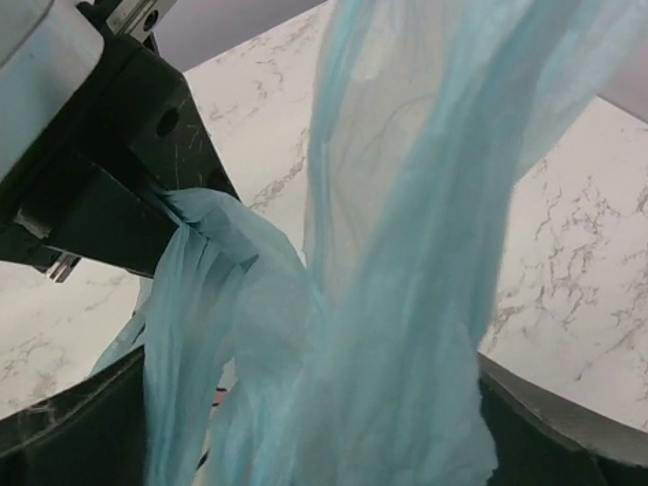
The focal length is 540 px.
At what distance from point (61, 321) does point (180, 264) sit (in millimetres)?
407

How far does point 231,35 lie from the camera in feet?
2.61

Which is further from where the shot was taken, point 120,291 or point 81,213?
point 120,291

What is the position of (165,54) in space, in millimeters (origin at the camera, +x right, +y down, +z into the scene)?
(-221, -262, 755)

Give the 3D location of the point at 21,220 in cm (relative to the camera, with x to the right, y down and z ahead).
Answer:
(-6.7, -0.5, 11.6)

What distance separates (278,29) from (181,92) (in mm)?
675

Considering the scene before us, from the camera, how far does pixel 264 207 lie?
552mm

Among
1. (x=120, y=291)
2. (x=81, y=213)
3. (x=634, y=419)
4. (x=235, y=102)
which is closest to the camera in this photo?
(x=81, y=213)

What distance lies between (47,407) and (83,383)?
1.3 centimetres

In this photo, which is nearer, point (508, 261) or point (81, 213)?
point (81, 213)

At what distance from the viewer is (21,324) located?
1.629 ft

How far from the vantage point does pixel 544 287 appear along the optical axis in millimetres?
458

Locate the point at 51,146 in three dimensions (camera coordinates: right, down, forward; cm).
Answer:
(-5.9, -2.1, 11.6)

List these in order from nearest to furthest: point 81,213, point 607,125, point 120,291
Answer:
point 81,213 → point 120,291 → point 607,125

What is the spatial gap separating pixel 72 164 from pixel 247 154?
19.43 inches

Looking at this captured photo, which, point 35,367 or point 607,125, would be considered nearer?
point 35,367

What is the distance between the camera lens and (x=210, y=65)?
719mm

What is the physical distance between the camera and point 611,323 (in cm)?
43.1

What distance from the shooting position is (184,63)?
779 mm

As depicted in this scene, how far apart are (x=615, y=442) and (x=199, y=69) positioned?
71.7 cm

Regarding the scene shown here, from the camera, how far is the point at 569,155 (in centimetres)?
54.7

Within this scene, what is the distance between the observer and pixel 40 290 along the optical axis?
1.706ft

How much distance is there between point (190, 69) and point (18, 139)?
27.20 inches
